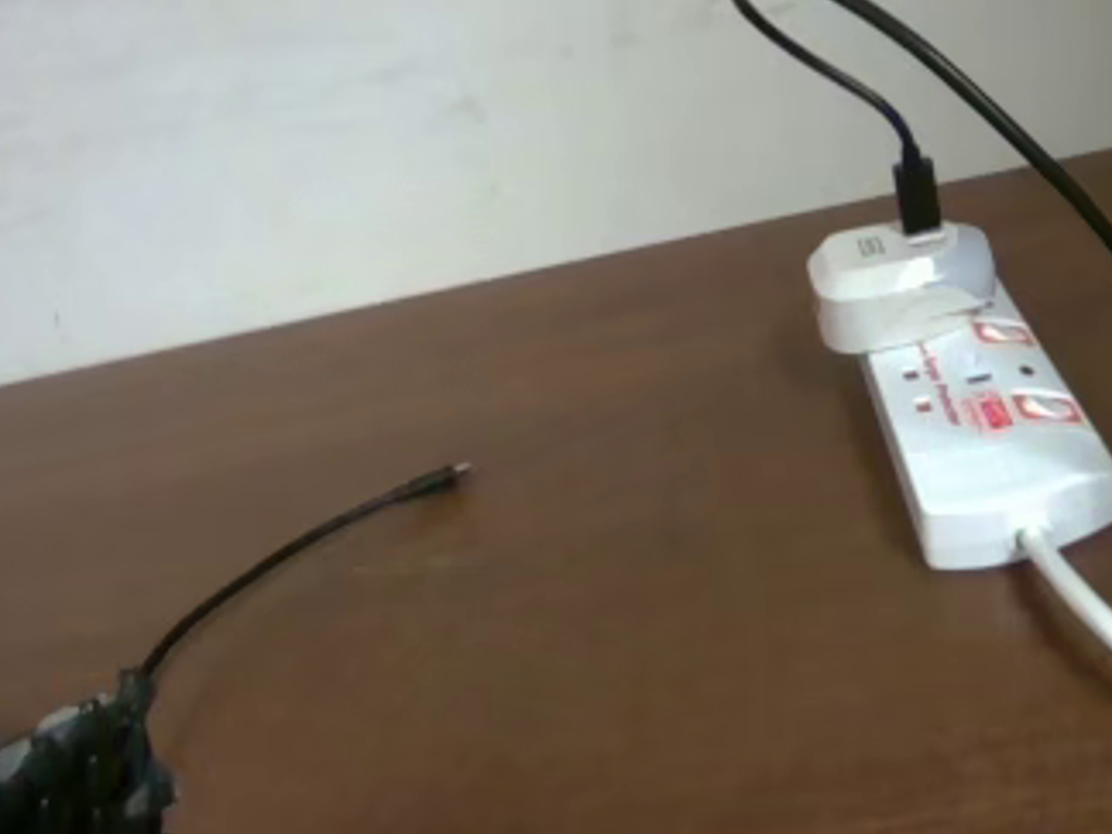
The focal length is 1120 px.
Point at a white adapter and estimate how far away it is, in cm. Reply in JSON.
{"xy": [897, 283], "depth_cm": 41.7}
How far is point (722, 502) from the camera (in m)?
0.407
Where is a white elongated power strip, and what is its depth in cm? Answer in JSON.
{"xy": [1003, 461], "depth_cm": 35.4}
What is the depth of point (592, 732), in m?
0.325
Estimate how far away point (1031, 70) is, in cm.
59.0
